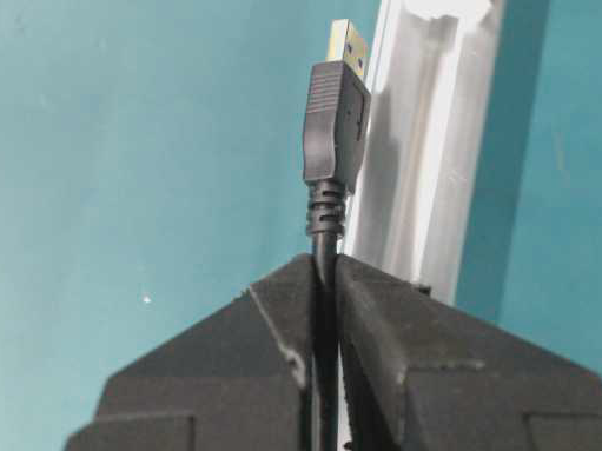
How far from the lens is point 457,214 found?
0.188m

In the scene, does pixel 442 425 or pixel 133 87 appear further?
pixel 133 87

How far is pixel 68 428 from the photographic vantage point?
20.1cm

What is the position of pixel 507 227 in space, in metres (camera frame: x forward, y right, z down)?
(0.220, 0.059, 0.001)

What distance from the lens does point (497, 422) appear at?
0.071 metres

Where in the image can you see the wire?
(326, 286)

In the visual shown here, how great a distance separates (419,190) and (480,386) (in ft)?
0.392

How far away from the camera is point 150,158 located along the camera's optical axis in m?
0.215

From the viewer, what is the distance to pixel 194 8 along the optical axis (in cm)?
22.4

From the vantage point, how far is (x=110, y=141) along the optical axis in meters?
0.215

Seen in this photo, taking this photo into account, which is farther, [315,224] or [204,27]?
[204,27]

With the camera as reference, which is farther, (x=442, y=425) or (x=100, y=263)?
(x=100, y=263)

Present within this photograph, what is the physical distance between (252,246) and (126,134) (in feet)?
0.157

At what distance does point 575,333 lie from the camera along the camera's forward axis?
216 mm

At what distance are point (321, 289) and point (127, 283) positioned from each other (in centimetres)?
8.0

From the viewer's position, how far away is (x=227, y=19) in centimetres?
22.4

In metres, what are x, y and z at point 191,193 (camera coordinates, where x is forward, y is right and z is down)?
(0.214, -0.031, -0.009)
